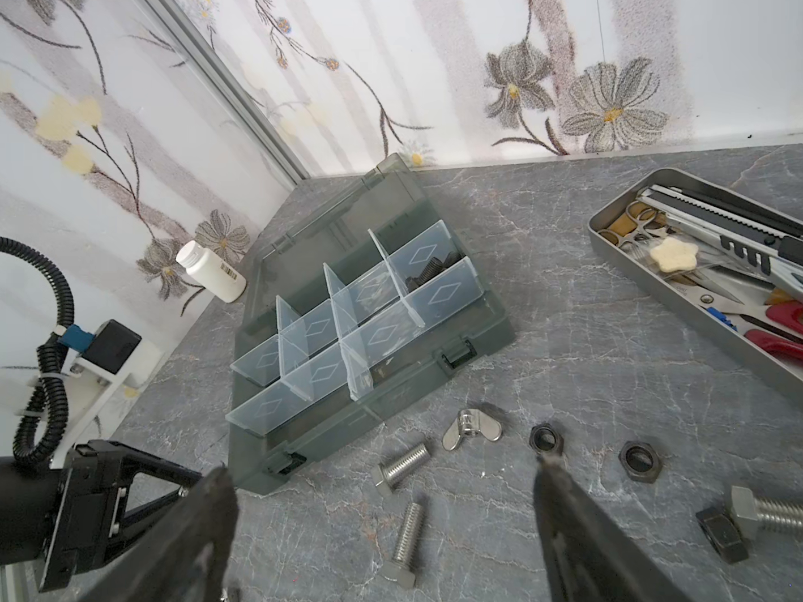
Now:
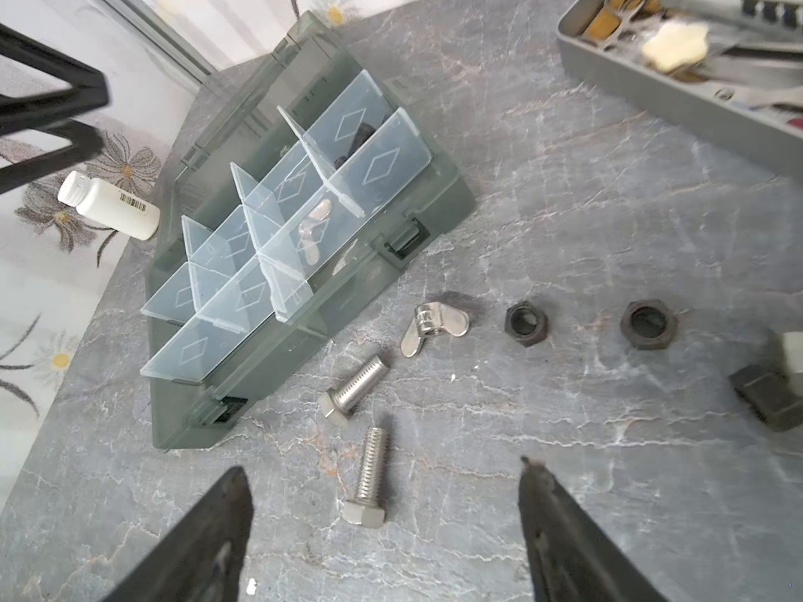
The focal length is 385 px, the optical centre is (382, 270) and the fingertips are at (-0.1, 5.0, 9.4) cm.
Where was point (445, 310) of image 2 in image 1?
[483, 417]
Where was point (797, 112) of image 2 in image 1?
[756, 325]
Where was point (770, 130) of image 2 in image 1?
[734, 336]
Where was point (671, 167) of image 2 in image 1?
[667, 343]
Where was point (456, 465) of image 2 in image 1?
[478, 549]
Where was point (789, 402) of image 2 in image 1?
[734, 539]
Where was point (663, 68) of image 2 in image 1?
[665, 270]
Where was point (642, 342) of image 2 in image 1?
[634, 474]
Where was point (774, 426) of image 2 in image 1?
[725, 558]
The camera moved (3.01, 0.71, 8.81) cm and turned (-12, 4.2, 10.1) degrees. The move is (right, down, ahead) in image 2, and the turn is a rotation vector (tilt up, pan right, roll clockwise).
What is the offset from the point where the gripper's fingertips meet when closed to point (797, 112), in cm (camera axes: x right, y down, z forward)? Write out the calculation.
In image 1: (756, 325)
Lens distortion: small
Without the rotation = (756, 325) rotated by (12, -4.2, -10.1) degrees = (705, 183)
Disparity in x = 705 - 797 = -92 px
Pixels from centre = 705 - 382 = 323 px
Depth = (focal length * move right - pixels from centre * move ahead) / disparity = (385 * 3.01 - 323 * 8.81) / (-92) = (1158.85 - 2845.63) / (-92) = -1686.78 / (-92) = 18.3 cm
Right of the camera ≈ 19.8 cm
Down from the camera ≈ -7.1 cm
From the fingertips = (right, down, depth) - fingertips = (19.8, -7.1, 18.3) - (-0.1, 5.0, 9.4) = (19.9, -12.1, 8.9) cm
Is that point where the fingertips would close? no
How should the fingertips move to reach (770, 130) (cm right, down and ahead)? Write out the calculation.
In image 1: (734, 336)
Lens distortion: small
Without the rotation = (734, 336) rotated by (12, -4.2, -10.1) degrees = (685, 197)
Disparity in x = 685 - 770 = -85 px
Pixels from centre = 685 - 382 = 303 px
Depth = (focal length * move right - pixels from centre * move ahead) / disparity = (385 * 3.01 - 303 * 8.81) / (-85) = (1158.85 - 2669.43) / (-85) = -1510.58 / (-85) = 17.8 cm
Right of the camera ≈ 18.0 cm
Down from the camera ≈ -6.1 cm
From the fingertips = (right, down, depth) - fingertips = (18.0, -6.1, 17.8) - (-0.1, 5.0, 9.4) = (18.1, -11.1, 8.4) cm
Is that point where the fingertips would close? no
